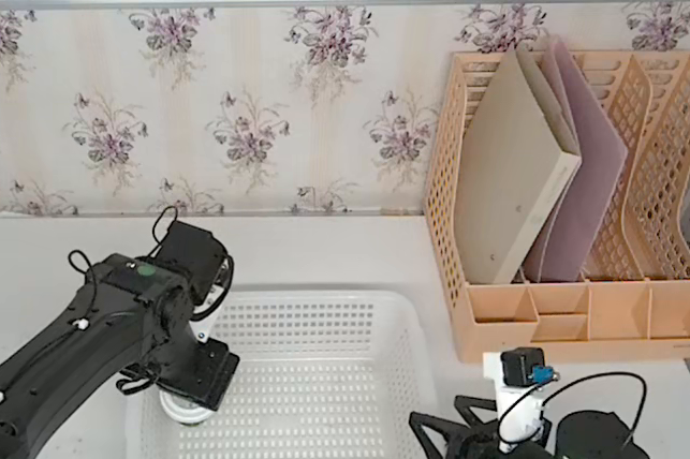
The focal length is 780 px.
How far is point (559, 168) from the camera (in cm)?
88.7
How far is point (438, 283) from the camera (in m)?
1.153
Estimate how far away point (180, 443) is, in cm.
97.9
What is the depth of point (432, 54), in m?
1.080
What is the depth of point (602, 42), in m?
1.061
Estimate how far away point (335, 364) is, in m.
1.047
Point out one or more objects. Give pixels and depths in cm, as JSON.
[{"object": "peach plastic file organizer", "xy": [557, 183], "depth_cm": 90.1}, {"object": "beige folder", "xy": [516, 135], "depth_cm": 99.4}, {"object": "purple folder", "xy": [561, 243], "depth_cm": 105.4}]
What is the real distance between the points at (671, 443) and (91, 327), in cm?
77.0
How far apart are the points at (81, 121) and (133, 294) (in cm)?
59.5
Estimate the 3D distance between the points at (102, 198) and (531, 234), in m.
0.650
